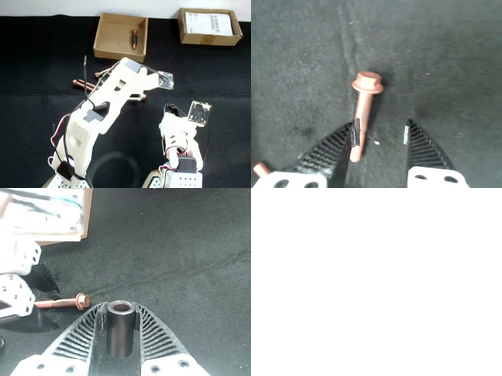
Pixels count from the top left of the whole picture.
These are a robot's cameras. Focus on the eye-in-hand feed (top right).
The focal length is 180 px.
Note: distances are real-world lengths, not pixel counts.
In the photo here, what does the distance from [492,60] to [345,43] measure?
0.379 feet

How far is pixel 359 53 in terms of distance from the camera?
151 millimetres

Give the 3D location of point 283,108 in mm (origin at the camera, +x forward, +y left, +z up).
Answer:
(179, 89, -17)

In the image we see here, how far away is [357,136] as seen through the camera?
119 millimetres

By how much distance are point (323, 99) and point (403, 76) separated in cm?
7.9

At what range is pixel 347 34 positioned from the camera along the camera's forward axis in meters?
0.15

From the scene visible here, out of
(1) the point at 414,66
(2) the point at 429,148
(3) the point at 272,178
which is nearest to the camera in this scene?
(3) the point at 272,178

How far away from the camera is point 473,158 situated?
0.529 feet

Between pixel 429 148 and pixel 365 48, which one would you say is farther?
pixel 365 48

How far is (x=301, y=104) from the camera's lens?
6.91 inches

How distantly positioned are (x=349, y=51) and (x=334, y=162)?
97mm

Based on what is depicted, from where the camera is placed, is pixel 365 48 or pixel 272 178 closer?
pixel 272 178

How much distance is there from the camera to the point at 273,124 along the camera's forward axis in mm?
187

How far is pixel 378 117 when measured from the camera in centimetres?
16.2

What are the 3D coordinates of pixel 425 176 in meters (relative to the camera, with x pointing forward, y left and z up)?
(0.077, -0.023, -0.036)

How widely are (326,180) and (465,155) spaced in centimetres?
13.8

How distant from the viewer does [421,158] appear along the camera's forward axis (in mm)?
90

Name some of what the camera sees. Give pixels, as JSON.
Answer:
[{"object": "bolt", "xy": [364, 106]}]
